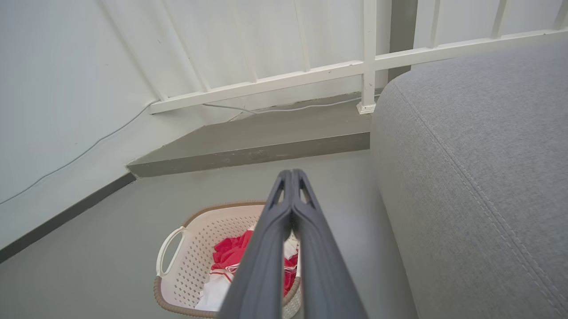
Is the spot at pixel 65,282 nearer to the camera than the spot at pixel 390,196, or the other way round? the spot at pixel 390,196
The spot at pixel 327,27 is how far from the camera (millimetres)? about 867 mm
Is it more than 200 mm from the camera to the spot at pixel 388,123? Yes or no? yes
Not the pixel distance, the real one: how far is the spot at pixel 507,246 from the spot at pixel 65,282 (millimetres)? about 982 mm
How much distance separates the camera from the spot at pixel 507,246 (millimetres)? about 173 mm
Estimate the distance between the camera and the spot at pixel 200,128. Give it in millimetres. about 1024 mm
